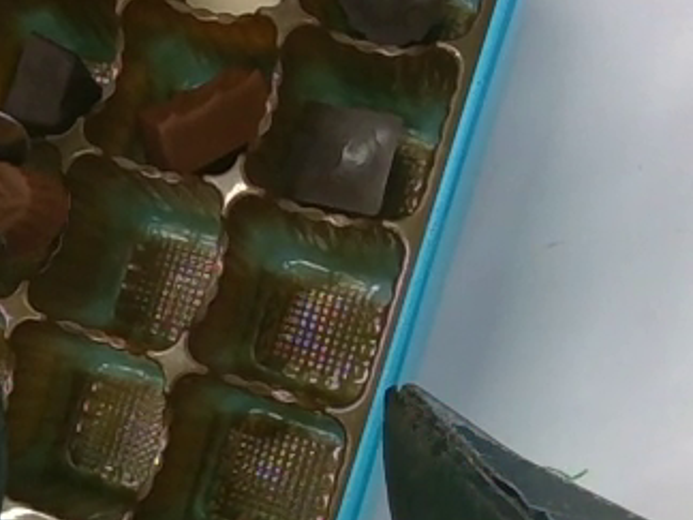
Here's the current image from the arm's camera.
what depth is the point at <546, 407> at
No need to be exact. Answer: 0.25 meters
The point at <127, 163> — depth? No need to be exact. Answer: 0.22 meters
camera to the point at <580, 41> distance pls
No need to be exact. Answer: 0.27 meters
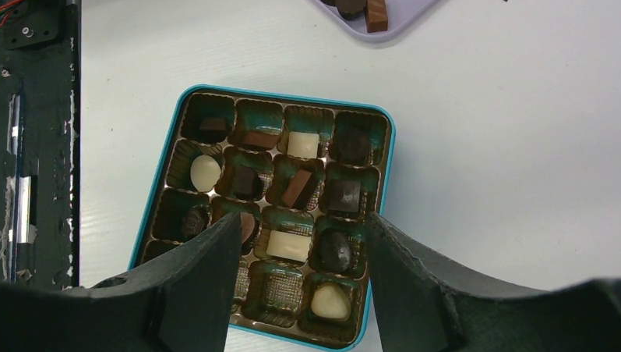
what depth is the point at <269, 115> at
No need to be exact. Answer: 0.29 meters
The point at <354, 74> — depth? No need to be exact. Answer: 0.34 meters
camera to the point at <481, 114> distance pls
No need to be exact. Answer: 0.31 meters
